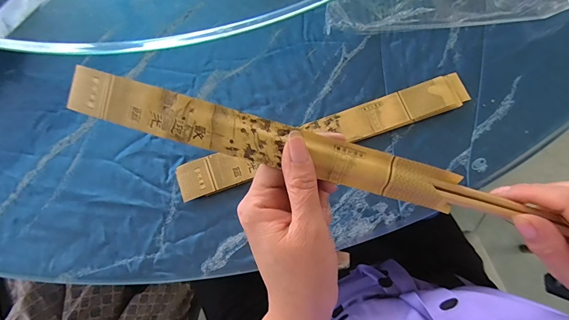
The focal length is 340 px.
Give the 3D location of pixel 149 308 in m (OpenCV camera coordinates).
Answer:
(-0.211, 0.231, 0.528)

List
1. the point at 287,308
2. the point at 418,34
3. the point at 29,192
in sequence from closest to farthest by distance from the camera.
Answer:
1. the point at 287,308
2. the point at 29,192
3. the point at 418,34

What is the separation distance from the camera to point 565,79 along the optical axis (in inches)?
13.30

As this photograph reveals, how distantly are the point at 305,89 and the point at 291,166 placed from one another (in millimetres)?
148

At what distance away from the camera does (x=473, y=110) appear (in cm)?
32.5

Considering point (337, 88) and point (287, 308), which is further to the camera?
point (337, 88)

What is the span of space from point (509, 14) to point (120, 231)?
42.5cm

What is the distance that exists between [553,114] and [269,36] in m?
0.289

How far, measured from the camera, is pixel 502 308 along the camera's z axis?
0.827 ft

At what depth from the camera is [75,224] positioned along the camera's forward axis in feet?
0.993

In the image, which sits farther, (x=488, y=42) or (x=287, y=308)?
(x=488, y=42)

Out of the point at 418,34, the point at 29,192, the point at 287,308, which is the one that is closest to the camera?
the point at 287,308

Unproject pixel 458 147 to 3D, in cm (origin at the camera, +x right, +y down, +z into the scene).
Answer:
(16.4, -1.2, 31.7)

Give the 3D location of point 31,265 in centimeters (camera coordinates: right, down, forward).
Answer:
(-21.7, 9.0, 29.0)

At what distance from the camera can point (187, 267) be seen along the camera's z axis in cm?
29.3

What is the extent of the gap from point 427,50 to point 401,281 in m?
0.259

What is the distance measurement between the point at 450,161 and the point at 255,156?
19.7cm

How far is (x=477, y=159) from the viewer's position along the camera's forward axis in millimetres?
313

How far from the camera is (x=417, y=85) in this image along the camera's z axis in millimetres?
323

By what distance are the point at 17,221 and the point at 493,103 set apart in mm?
456

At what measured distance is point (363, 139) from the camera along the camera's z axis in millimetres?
316

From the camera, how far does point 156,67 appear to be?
13.50 inches
